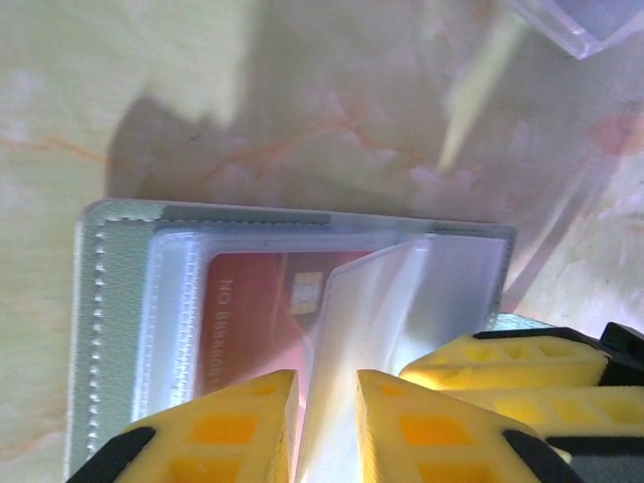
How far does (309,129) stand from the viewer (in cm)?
9.9

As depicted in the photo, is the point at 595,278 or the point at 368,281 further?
the point at 595,278

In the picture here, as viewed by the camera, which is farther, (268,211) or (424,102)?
(424,102)

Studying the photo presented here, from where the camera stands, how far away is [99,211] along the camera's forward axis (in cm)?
7.1

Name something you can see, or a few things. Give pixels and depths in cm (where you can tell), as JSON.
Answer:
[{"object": "red-orange credit card", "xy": [247, 313], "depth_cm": 8.8}, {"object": "clear plastic rectangle", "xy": [584, 24]}, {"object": "card holder", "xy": [112, 303], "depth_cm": 7.3}, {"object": "clear sleeve leaf", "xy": [362, 303]}]

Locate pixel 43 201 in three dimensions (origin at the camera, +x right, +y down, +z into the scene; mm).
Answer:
(-49, -7, 69)

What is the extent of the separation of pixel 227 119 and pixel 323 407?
88 millimetres

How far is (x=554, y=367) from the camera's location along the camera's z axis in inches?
4.62

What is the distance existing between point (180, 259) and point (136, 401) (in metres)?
0.031

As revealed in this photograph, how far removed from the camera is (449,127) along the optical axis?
13.1cm

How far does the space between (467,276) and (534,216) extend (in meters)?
0.062

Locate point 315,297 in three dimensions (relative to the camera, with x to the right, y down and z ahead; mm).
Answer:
(-2, 14, 102)

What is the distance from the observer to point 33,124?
66 mm

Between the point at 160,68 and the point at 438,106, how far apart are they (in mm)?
85

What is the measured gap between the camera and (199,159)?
84mm

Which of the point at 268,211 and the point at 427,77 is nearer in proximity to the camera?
the point at 268,211

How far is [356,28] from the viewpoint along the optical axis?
99mm

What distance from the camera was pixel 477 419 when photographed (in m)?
0.067
